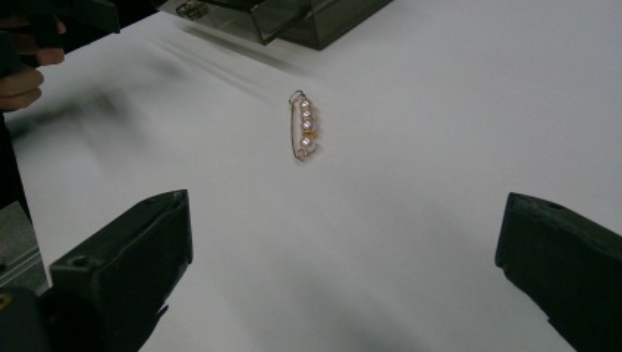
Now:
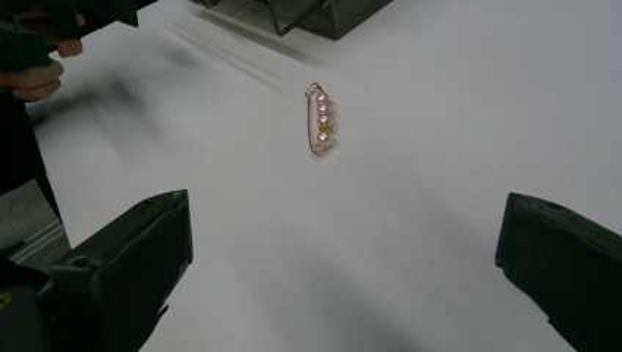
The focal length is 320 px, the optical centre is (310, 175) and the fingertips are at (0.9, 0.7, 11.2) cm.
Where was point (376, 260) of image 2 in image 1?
[364, 265]
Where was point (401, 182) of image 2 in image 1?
[388, 185]
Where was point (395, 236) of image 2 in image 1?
[384, 241]
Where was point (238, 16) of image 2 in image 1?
[223, 28]
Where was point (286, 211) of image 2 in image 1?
[269, 218]
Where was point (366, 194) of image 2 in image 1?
[351, 198]
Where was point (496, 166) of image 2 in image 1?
[490, 168]
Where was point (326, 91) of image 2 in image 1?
[310, 98]
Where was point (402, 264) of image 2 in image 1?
[392, 269]
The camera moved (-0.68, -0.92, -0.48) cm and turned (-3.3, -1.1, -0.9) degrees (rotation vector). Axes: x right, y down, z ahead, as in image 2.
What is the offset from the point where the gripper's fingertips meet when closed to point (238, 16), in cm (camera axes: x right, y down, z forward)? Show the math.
In image 1: (223, 28)
Lens distortion: small, but there's too little parallax to triangulate reliably
Depth by eye ~ 30.3 cm
Right of the camera ~ -6.9 cm
Down from the camera ~ -15.2 cm
Offset = (right, down, depth) - fingertips = (-6.9, -15.2, 30.3) - (0.9, 0.7, 11.2) = (-7.8, -15.9, 19.1) cm
Between the fingers? no
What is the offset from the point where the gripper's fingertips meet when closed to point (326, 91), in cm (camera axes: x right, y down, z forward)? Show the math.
In image 1: (310, 98)
Lens distortion: small
With the camera's turn undone = (310, 98) rotated by (3.3, 1.1, 0.9) degrees = (318, 78)
Disparity in y = 78 - 91 = -13 px
Pixels from centre = 78 - 175 = -97 px
Depth = (focal length * move down - pixels from centre * move ahead) / disparity = (320 * (-0.92) - (-97) * (-0.48)) / (-13) = (-294.4 - 46.56) / (-13) = -340.96 / (-13) = 26.2 cm
Right of the camera ~ 1.4 cm
Down from the camera ~ -7.0 cm
Offset = (right, down, depth) - fingertips = (1.4, -7.0, 26.2) - (0.9, 0.7, 11.2) = (0.5, -7.7, 15.0) cm
Between the fingers? no
